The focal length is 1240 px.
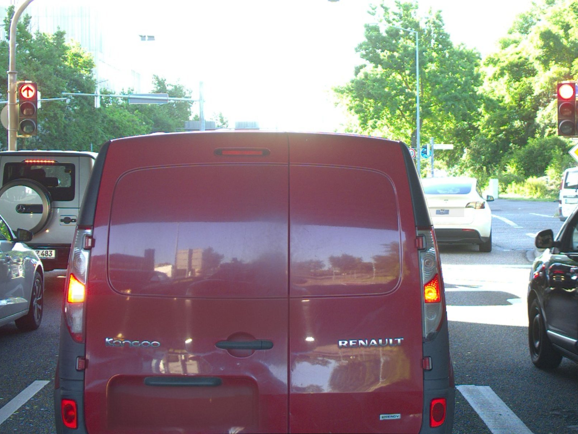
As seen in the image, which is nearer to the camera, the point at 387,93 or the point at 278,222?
the point at 278,222

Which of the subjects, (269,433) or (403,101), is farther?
(403,101)

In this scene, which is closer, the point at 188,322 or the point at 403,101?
the point at 188,322

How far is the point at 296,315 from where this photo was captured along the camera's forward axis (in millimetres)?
5055

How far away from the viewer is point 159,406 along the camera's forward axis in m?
5.04

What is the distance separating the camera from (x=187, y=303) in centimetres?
505

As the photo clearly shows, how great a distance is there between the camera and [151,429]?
5044 mm

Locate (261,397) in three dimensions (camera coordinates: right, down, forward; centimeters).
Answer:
(-12, 73, 508)

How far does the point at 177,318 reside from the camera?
5.09 metres

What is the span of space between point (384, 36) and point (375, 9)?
11.9ft

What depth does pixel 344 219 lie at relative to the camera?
514cm

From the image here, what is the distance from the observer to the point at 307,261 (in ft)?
16.8

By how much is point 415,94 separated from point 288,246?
225 feet

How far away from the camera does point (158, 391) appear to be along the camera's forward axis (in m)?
5.08

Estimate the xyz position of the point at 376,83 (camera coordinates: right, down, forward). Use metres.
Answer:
(5.28, -7.98, 74.22)

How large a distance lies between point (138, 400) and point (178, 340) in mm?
290

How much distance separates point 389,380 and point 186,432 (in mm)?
859

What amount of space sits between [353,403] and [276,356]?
0.38 metres

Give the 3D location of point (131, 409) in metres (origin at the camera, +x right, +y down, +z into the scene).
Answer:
(-0.65, 0.78, 5.10)

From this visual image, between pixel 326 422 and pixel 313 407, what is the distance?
0.10 meters

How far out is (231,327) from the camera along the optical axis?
509cm
